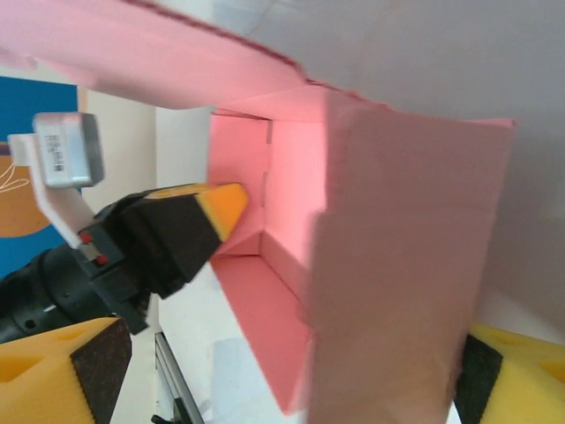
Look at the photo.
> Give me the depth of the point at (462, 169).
Somewhere near 72 millimeters.
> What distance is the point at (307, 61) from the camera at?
The depth is 196 millimeters.
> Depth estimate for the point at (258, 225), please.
It's roughly 248 millimeters from the lens.
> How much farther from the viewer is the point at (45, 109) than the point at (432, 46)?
474 millimeters behind.
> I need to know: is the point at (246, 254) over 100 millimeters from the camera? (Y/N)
Y
